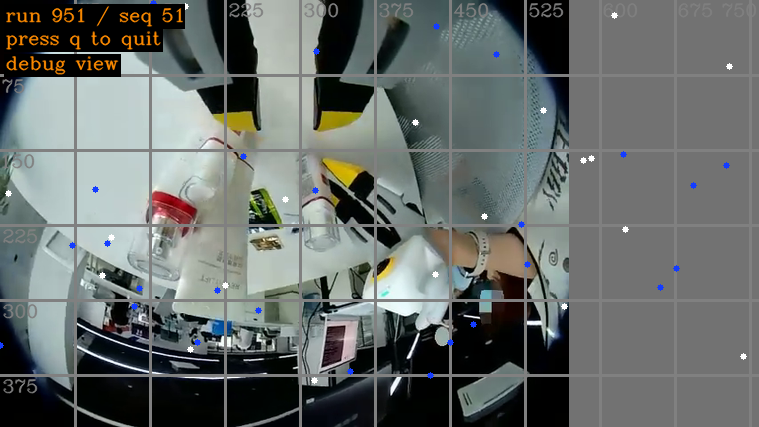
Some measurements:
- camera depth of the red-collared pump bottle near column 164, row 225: 10.4 cm
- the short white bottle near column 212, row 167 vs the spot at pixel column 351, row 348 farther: The spot at pixel column 351, row 348
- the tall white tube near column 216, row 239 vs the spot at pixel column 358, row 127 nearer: The tall white tube near column 216, row 239
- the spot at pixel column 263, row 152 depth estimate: 22.4 cm
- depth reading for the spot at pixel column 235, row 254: 14.0 cm
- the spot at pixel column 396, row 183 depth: 27.4 cm
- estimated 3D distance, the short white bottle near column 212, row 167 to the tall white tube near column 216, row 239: 5.3 cm
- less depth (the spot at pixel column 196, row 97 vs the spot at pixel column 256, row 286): The spot at pixel column 196, row 97
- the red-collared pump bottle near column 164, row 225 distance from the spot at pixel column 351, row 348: 93.3 cm
